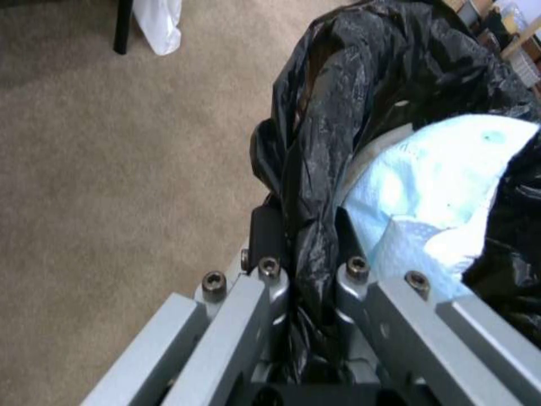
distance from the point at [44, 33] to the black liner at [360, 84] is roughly 65.1 cm
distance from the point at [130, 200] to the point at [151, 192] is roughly 4.0 cm
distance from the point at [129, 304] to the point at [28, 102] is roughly 31.6 cm
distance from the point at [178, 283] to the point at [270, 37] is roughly 73.1 cm
